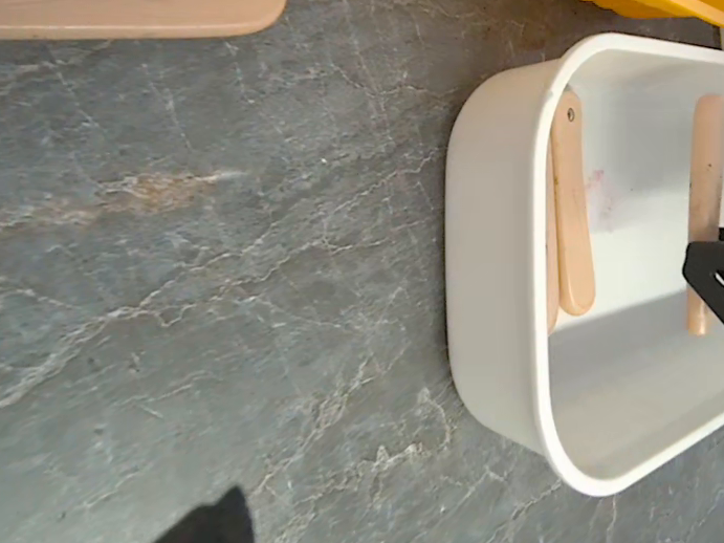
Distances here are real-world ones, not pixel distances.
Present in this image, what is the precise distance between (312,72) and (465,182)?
66 millimetres

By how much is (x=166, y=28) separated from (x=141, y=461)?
116 millimetres

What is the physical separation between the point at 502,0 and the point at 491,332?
0.137 m

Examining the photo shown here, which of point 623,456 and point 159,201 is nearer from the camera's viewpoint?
point 159,201

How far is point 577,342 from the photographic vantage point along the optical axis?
348 millimetres

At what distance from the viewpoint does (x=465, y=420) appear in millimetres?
312

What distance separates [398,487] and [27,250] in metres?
0.151

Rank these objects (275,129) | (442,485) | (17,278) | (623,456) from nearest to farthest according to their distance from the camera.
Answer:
1. (17,278)
2. (275,129)
3. (623,456)
4. (442,485)

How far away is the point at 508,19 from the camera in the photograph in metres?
0.300

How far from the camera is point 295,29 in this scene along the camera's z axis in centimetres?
24.7

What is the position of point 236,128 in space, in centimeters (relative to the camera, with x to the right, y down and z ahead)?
(-3.7, -4.3, 24.0)

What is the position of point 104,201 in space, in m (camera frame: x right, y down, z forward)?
(-0.067, -0.020, 0.224)

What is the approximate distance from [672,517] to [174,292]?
1.072 ft

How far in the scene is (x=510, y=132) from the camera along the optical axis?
0.791 feet

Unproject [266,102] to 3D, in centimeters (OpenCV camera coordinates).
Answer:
(-2.9, -5.3, 24.4)

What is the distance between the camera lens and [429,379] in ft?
0.974

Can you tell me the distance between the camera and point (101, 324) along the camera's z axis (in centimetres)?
22.8

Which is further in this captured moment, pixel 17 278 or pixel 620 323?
pixel 620 323

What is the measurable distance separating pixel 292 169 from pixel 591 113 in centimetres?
16.1

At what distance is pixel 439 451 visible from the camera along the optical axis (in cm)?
30.5

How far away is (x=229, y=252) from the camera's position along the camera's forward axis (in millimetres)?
245

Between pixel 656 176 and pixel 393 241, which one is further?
pixel 656 176

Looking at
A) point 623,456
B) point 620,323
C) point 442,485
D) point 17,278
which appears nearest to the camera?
point 17,278
